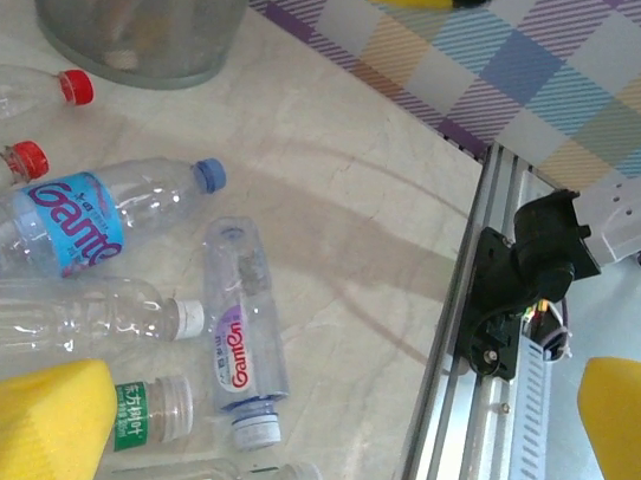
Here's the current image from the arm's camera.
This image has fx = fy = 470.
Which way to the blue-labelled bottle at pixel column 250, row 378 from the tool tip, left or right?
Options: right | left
left
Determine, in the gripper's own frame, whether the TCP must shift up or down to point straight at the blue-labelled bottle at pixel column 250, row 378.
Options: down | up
down
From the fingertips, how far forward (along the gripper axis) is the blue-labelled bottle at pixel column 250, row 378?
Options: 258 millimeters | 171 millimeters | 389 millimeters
171 millimeters
